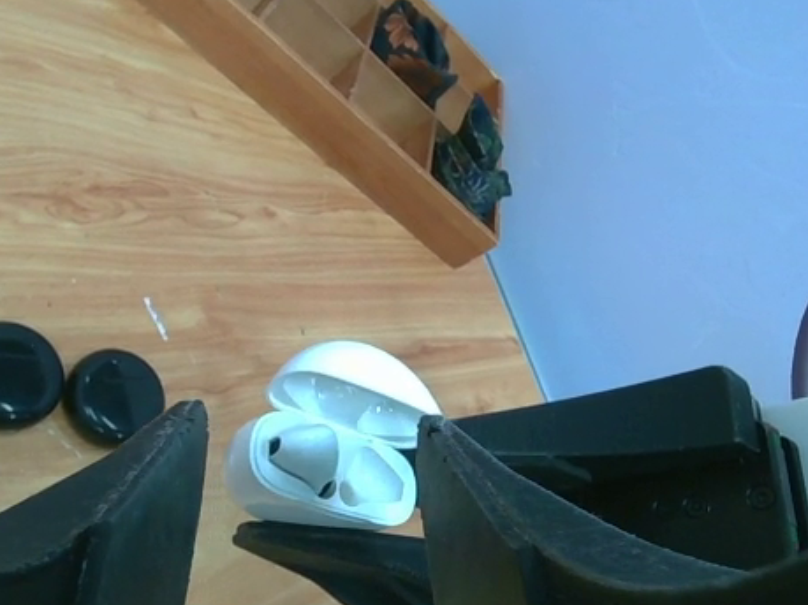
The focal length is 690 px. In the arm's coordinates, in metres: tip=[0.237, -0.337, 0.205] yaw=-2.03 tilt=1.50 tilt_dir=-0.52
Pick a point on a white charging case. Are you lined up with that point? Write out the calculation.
White charging case: pixel (345, 387)
Where the gripper would land if lowered straight down: (285, 439)
Gap right in the picture: about 0.007 m
Gap up in the picture: about 0.011 m
Picture right, in the arm's axes = (cos(yaw), sin(yaw)) = (cos(-2.03), sin(-2.03)) = (-0.443, -0.896)
Picture up, in the arm's axes = (-sin(yaw), cos(yaw)) = (0.896, -0.443)
Move = gap right * picture right + gap up * picture up = 0.007 * (-0.443, -0.896) + 0.011 * (0.896, -0.443) = (0.007, -0.011) m
New position = tip + move = (0.237, -0.337) + (0.007, -0.011) = (0.244, -0.348) m
Length of the move = sqrt(0.007^2 + (-0.011)^2) = 0.013 m
Lined up (within 0.02 m)? 0.013 < 0.02, so yes
